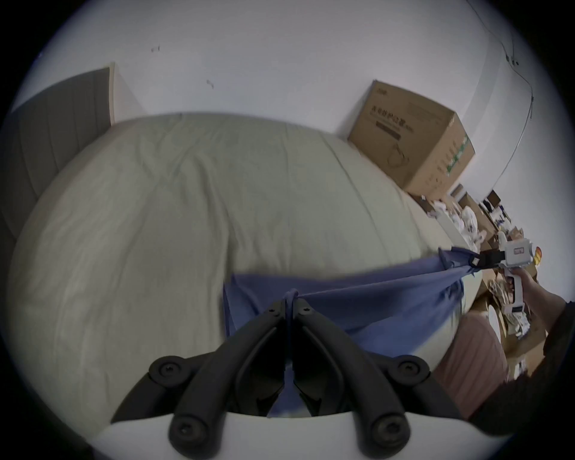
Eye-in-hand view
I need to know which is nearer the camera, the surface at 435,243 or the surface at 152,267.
The surface at 152,267.
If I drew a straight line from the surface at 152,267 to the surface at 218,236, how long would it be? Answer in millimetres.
I get 109 mm.
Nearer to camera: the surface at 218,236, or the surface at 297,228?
The surface at 218,236 sits closer.
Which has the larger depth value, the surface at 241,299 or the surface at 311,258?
That's the surface at 311,258.
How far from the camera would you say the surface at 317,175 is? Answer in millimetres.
The surface at 317,175 sits about 468 mm away.
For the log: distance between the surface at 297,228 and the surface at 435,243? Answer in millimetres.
They're about 556 mm apart.
